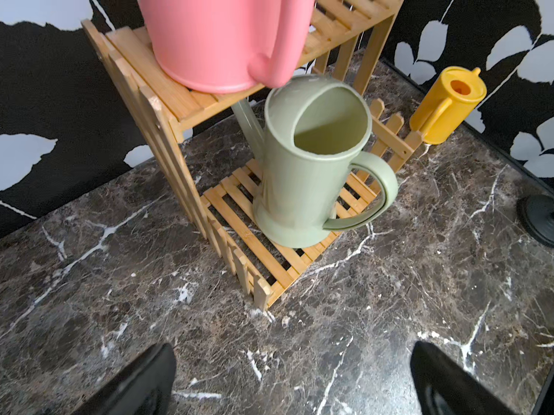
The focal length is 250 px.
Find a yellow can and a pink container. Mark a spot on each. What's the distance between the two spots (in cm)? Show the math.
Yellow can: pixel (457, 90), depth ≈ 50.4 cm
Pink container: pixel (225, 44), depth ≈ 15.1 cm
Offset across the image ≈ 40.5 cm
Depth offset = 50.4 - 15.1 = 35.3 cm
Straight-line distance = √(offset across the image² + depth offset²) = √(40.5² + 35.3²) = 53.7 cm
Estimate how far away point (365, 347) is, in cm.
37.9
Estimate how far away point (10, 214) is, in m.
0.378
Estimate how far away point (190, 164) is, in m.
0.478
